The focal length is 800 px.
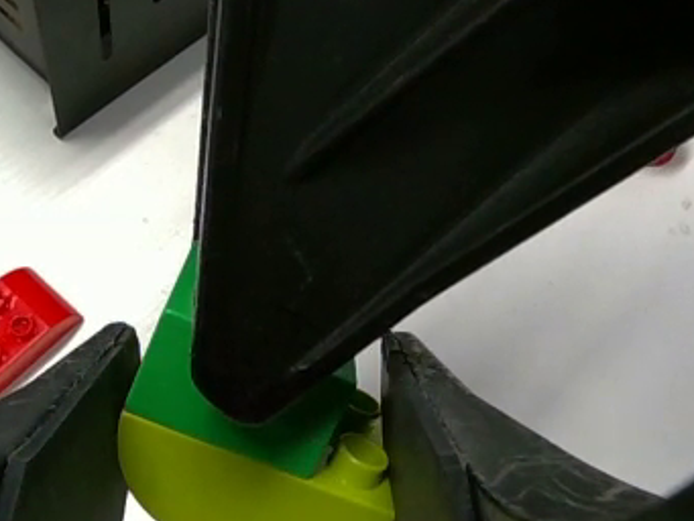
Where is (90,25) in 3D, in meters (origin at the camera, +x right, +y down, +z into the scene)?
(-0.108, -0.099, 0.328)

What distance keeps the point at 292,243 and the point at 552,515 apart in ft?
0.159

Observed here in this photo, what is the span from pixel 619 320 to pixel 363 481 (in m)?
0.296

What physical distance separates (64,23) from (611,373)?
0.287 metres

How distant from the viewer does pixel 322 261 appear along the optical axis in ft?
0.338

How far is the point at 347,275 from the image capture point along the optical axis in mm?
104

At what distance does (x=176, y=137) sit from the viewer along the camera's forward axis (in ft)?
1.268

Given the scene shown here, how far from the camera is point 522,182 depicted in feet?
0.333

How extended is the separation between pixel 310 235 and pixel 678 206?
1.231 ft

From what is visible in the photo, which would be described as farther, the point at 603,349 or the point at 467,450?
the point at 603,349

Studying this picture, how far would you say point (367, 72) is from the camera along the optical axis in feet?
0.317

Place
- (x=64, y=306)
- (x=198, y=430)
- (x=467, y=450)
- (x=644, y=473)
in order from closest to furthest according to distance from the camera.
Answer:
(x=467, y=450) < (x=198, y=430) < (x=64, y=306) < (x=644, y=473)

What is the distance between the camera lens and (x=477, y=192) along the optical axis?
10.3cm

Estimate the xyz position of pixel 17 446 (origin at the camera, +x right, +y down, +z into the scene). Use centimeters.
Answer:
(-3.7, 2.1, 8.7)

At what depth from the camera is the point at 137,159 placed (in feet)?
1.235

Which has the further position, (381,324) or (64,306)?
(64,306)

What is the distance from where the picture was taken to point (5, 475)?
79mm

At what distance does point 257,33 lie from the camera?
92mm

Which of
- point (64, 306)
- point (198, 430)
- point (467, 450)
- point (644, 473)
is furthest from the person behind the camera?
point (644, 473)

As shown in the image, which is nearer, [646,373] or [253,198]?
[253,198]

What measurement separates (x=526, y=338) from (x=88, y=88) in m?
0.234

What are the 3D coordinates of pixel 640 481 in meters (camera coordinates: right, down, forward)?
(0.129, 0.097, 0.360)
